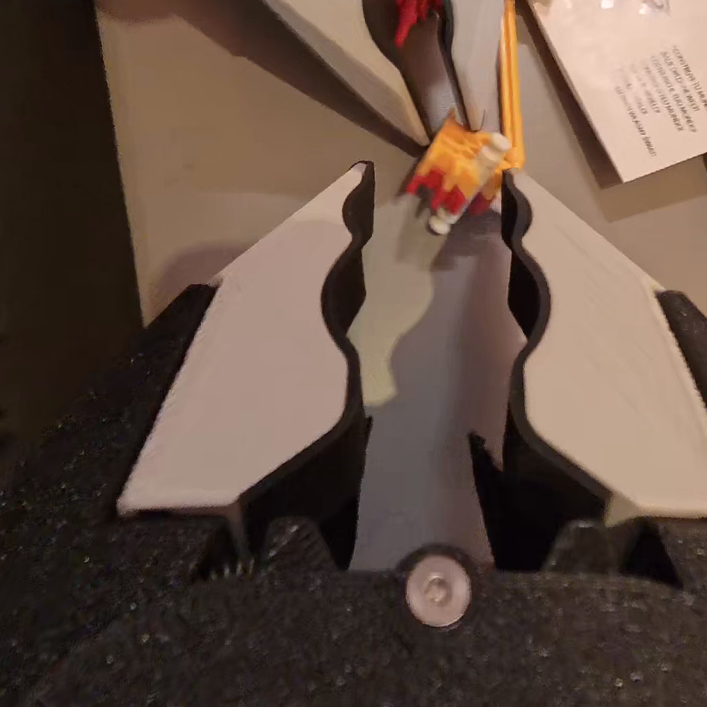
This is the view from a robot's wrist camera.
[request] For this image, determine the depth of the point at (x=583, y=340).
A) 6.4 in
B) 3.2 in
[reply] B) 3.2 in
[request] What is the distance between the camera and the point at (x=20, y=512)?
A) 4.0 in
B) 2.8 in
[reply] B) 2.8 in
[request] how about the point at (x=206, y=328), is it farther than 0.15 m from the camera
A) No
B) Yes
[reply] A) No
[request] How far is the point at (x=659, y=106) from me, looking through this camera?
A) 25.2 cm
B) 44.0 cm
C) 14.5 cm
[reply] C) 14.5 cm
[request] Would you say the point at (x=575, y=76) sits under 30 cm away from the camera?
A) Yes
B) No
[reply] A) Yes
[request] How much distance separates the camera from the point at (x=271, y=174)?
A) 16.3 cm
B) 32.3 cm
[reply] A) 16.3 cm
